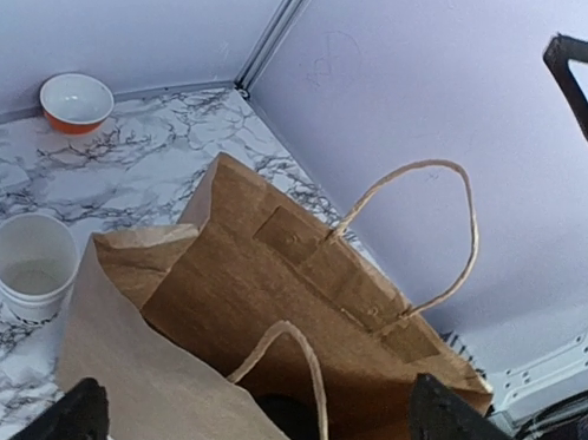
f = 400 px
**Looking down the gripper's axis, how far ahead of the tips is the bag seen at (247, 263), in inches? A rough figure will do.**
7 inches more.

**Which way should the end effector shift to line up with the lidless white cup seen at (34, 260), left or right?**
Left!

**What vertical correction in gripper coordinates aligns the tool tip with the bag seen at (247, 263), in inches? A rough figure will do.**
It's 3 inches down in the gripper's frame.

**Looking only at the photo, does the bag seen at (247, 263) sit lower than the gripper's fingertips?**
No.

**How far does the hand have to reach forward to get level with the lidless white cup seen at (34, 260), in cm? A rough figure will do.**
Around 25 centimeters forward.

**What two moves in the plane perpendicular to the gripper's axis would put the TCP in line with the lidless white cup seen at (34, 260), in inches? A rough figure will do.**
Move 9 inches left and 5 inches down.

